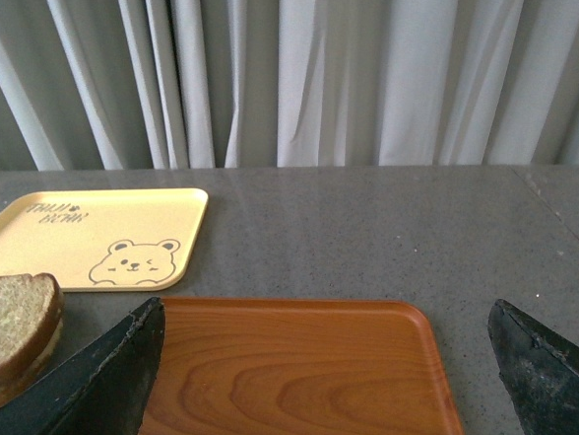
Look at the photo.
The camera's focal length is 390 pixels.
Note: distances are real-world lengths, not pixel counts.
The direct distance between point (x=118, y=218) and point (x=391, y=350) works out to 428 millimetres.
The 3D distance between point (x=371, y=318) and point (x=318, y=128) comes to 360 millimetres.
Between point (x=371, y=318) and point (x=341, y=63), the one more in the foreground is point (x=371, y=318).
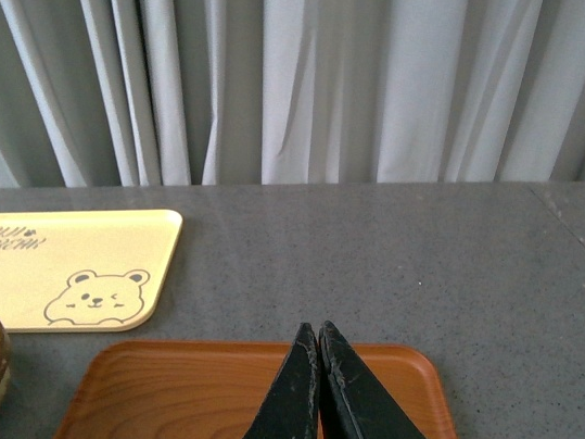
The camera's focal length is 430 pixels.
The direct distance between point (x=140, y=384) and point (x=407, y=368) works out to 236 millimetres.
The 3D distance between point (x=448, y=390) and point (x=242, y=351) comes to 184 millimetres.
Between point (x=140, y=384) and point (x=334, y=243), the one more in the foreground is point (x=140, y=384).
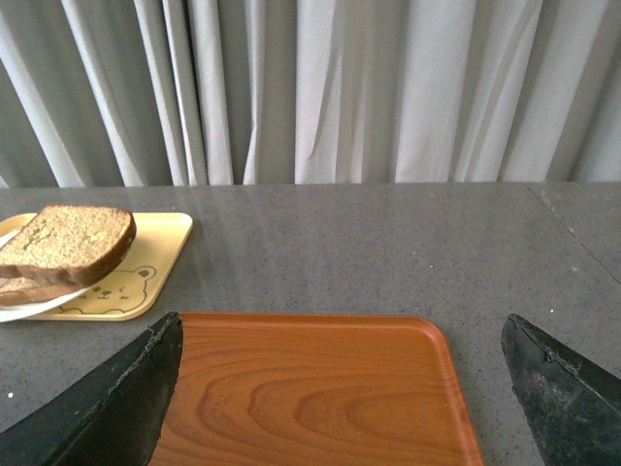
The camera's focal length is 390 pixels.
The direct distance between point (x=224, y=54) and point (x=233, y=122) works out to 109 millimetres.
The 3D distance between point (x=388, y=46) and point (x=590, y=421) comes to 620 millimetres.
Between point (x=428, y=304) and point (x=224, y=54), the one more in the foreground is point (x=428, y=304).
